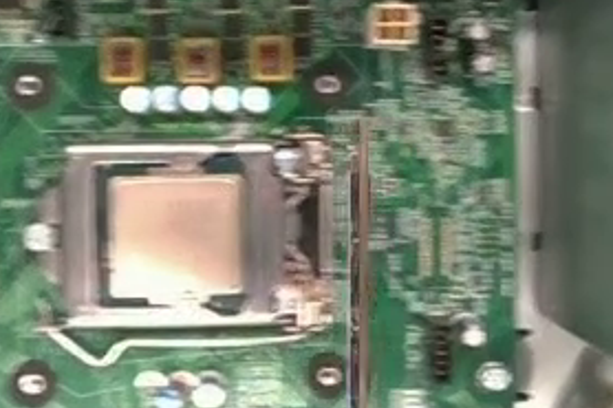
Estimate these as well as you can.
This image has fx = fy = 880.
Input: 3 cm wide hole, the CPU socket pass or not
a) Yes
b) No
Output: b) No
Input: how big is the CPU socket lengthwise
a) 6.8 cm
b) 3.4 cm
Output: a) 6.8 cm
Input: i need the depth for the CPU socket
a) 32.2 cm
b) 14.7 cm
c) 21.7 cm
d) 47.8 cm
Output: c) 21.7 cm
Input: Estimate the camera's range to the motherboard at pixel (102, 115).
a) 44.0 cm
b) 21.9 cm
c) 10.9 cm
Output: b) 21.9 cm
